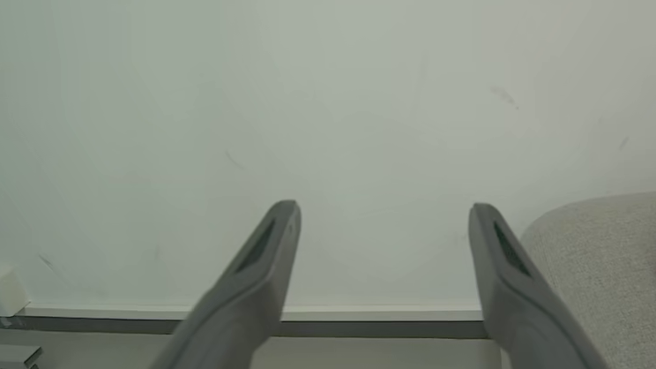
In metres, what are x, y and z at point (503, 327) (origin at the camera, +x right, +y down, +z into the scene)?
(0.034, 0.028, 0.080)

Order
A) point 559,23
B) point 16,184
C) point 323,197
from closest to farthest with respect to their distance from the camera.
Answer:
point 559,23 < point 323,197 < point 16,184

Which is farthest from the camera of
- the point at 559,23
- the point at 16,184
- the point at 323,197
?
the point at 16,184

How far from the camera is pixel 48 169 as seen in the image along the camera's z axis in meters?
0.835

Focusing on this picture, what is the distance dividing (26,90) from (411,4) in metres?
0.654

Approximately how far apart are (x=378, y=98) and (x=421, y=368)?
0.458 m

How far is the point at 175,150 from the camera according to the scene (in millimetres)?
745

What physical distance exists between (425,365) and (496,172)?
35.6cm

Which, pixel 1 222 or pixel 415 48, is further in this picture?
pixel 1 222

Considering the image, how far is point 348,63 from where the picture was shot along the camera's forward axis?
604 millimetres

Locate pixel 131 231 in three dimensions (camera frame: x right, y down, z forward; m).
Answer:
(-0.363, 0.088, 0.846)

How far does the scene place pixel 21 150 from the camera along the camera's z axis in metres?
0.833

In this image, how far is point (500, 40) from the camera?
535mm

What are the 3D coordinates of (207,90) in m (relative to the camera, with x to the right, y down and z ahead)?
(-0.183, -0.143, 0.682)

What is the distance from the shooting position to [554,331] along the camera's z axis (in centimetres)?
6.8

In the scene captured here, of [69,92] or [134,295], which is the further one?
[134,295]

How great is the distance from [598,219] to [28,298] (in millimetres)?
1127

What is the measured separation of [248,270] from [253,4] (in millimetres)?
590

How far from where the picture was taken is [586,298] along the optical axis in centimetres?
32.5

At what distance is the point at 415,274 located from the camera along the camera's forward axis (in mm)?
725

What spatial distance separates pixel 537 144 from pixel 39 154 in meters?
0.844

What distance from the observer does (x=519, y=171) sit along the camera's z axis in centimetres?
59.9
